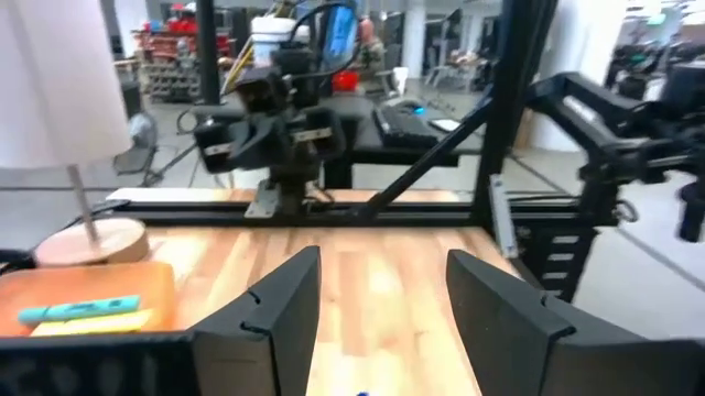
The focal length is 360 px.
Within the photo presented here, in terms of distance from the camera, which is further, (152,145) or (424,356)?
(152,145)

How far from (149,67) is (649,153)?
527.6cm

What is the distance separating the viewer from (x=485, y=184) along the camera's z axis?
644 millimetres

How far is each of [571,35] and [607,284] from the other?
8.665 feet

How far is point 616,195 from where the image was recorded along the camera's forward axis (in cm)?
67.6

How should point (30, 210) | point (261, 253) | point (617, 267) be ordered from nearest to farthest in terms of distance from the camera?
point (261, 253), point (617, 267), point (30, 210)

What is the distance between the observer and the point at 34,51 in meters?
0.38

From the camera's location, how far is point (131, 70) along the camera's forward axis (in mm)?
4432

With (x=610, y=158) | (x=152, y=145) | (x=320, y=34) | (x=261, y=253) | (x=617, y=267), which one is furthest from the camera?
(x=152, y=145)

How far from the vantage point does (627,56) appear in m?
4.30

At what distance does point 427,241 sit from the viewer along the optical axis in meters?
0.62

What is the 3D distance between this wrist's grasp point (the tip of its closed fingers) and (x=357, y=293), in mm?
397

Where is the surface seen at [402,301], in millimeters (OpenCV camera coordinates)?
(63, 135, 478)

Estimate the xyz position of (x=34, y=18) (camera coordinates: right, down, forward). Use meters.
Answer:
(-0.336, -0.192, 0.370)

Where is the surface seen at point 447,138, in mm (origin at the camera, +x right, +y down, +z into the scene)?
(159, -109, 614)

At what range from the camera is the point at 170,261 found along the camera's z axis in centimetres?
54.3

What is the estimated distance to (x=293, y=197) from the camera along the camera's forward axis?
0.65 meters

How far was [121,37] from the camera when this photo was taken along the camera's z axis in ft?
14.39

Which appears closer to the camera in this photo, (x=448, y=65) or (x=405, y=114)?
(x=405, y=114)

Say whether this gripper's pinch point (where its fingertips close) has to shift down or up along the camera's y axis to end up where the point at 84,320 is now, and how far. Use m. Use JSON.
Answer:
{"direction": "down", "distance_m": 0.114}

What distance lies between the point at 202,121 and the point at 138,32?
454.9 cm

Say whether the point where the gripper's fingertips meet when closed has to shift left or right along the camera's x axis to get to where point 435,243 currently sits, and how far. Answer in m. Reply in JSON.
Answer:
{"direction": "right", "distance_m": 0.128}

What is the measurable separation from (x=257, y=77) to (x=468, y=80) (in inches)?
179.58

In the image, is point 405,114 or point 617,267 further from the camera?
point 617,267

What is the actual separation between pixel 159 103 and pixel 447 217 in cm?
513.2

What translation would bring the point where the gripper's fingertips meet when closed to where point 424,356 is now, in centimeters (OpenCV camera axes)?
(6.6, 15.4, 28.4)

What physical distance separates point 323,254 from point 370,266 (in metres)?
0.08
